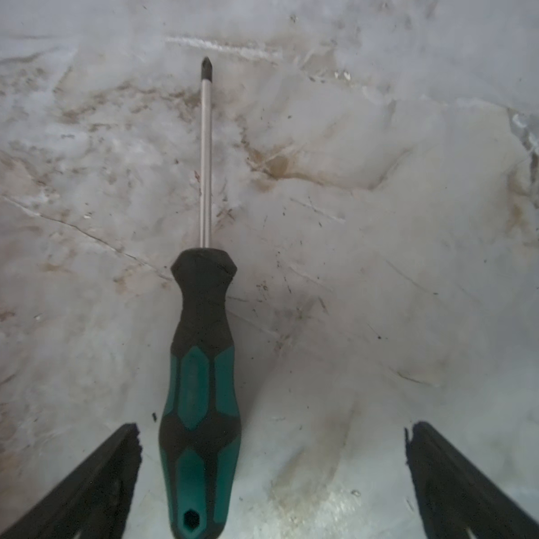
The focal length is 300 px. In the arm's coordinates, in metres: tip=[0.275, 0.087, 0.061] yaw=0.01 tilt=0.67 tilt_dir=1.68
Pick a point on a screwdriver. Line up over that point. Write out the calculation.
Screwdriver: at (200, 373)
Spot straight below the gripper: (280, 401)
Offset right in the image: about -0.029 m
Offset up in the image: about 0.016 m
Image right, in the arm's axes = (cos(yaw), sin(yaw)) = (cos(0.01), sin(0.01)) = (1.000, 0.010)
Image up, in the arm's axes = (-sin(yaw), cos(yaw)) = (-0.010, 1.000)
Move = offset right * image right + offset up * image up = -0.029 * (1.000, 0.010) + 0.016 * (-0.010, 1.000) = (-0.029, 0.016) m
Goal = tip + move = (0.275, 0.087) + (-0.029, 0.016) = (0.246, 0.103) m
Length of the move = sqrt((-0.029)^2 + 0.016^2) = 0.033 m
Already lined up (within 0.02 m)? 0.033 >= 0.02, so no
